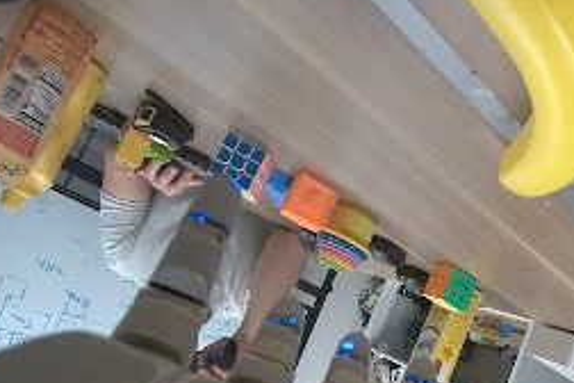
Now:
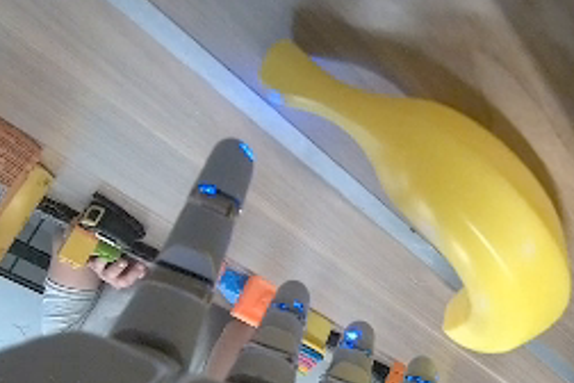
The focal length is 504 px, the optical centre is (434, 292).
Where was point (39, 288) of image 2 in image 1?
[93, 203]
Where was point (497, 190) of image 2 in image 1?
out of view
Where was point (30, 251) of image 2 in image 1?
[82, 168]
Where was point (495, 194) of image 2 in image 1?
out of view
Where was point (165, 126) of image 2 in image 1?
out of view
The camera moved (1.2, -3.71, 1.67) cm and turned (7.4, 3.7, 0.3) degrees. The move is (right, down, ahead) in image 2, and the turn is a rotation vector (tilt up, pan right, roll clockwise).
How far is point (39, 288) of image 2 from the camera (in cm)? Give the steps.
In image 1: (93, 203)
Lens distortion: small, but non-square pixels can throw off triangulation
Estimated depth ≈ 148.0 cm
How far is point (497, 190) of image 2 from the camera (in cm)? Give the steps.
In image 1: out of view, so can't triangulate
Estimated depth ≈ 13.5 cm
